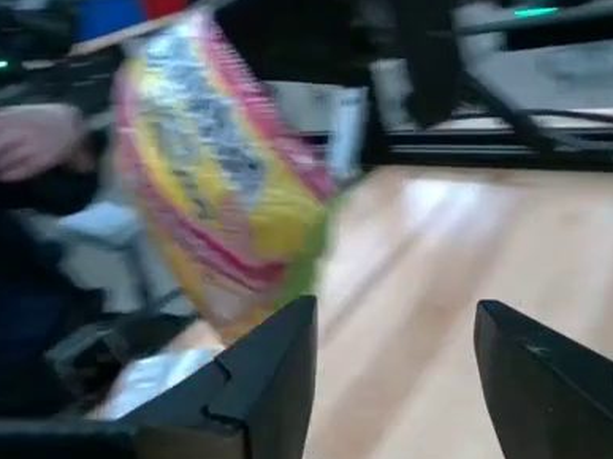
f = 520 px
[request] Depth estimate for the point at [281, 222], please.
(a) 49 centimetres
(b) 15 centimetres
(c) 27 centimetres
[reply] (b)
[request] If you measured from the camera, would the point at [399, 344] or the point at [73, 246] be closer?
(a) the point at [73, 246]
(b) the point at [399, 344]
[reply] (b)
[request] Given 39 centimetres, is the point at [404, 197] nearer the camera than that?
(a) No
(b) Yes
[reply] (a)
[request] What's the depth to the point at [574, 200]?
(a) 23 centimetres
(b) 49 centimetres
[reply] (b)
[request] does the camera sit more than 20 centimetres from the point at [241, 140]
(a) No
(b) Yes
[reply] (a)
